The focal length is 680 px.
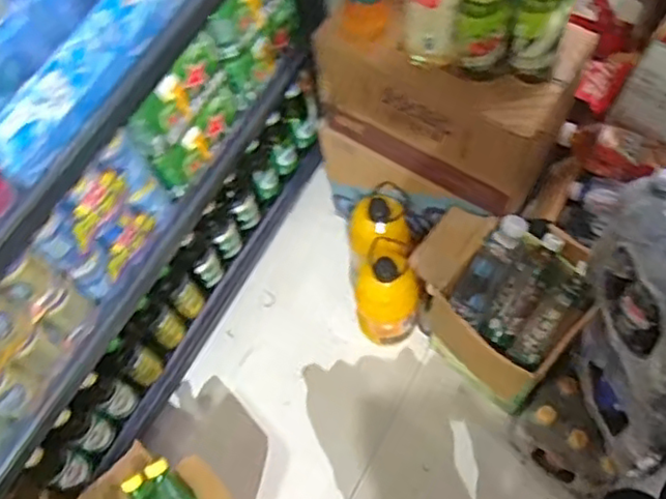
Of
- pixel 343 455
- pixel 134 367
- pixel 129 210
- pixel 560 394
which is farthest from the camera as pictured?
pixel 343 455

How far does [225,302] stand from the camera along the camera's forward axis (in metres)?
1.50

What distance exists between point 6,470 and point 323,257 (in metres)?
0.75

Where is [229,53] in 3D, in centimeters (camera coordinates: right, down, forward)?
(-15.6, -29.7, 103.7)

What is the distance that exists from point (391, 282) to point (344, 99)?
334mm

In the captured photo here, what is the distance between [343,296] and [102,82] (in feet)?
2.58

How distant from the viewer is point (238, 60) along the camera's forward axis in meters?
1.07

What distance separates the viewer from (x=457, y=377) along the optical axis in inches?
53.50

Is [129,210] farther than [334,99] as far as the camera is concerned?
No

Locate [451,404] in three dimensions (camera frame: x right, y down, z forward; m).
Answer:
(0.237, 0.310, 1.350)

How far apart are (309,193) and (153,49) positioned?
72.5 centimetres

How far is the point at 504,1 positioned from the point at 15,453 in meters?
0.94

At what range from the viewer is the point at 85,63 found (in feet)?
2.55

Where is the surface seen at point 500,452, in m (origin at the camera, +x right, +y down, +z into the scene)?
(0.322, 0.390, 1.289)

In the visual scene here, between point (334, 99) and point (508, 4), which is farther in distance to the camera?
point (334, 99)

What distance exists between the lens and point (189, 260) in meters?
1.25

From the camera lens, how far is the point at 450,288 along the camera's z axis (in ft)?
3.73

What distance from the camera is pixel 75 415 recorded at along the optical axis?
3.722 feet

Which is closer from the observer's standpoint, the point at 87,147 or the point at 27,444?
the point at 87,147

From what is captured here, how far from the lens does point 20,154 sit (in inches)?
29.59

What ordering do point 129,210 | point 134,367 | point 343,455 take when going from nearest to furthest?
point 129,210 < point 134,367 < point 343,455

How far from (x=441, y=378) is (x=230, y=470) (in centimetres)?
45.0

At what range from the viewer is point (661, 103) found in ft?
3.45
